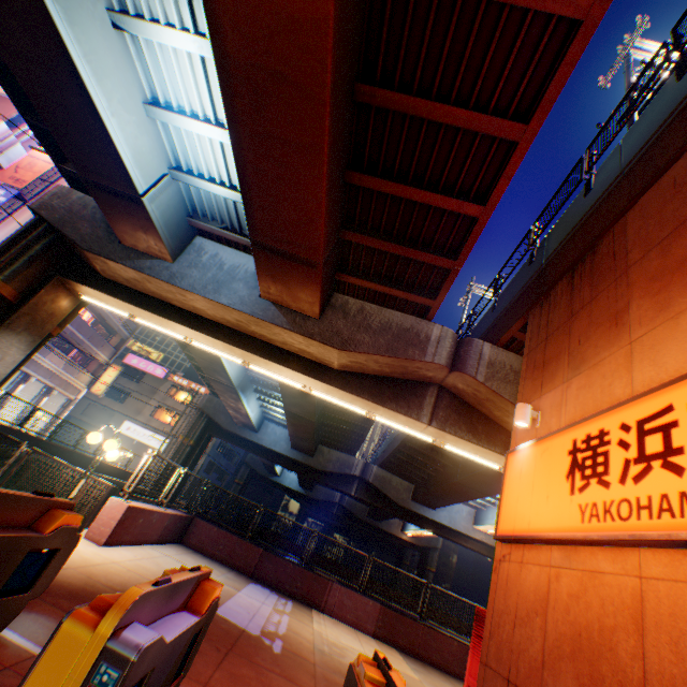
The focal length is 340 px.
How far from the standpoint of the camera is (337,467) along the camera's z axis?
1179 inches

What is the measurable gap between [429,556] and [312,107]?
58.4 metres

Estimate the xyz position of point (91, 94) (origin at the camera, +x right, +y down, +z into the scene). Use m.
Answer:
(-5.38, -5.31, 7.34)

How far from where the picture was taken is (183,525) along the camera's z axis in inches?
470

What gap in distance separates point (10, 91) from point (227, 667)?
15616 mm

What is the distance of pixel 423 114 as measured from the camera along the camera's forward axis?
6480mm

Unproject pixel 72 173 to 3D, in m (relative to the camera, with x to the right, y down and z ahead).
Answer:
(-9.72, -6.10, 12.32)

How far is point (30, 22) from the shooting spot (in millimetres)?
6469

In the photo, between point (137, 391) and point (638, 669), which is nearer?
point (638, 669)

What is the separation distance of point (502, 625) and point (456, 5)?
9.63 m

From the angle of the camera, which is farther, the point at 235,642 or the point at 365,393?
the point at 365,393

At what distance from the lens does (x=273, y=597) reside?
414 inches

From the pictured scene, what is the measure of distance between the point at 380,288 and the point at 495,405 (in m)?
5.16

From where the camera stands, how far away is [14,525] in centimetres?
317

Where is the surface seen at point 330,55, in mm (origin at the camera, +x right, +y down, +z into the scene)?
(-199, -4271, 5090)

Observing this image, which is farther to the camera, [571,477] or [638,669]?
[571,477]

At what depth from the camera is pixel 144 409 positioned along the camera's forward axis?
4294cm

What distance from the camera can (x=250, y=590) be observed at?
999 centimetres

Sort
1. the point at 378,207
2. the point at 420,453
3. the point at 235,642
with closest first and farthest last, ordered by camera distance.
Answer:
the point at 235,642 → the point at 378,207 → the point at 420,453

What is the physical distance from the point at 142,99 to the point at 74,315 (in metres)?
9.88

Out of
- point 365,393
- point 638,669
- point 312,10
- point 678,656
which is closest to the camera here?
point 678,656

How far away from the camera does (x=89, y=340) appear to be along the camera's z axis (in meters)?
31.7

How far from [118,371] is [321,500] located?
34.7 metres
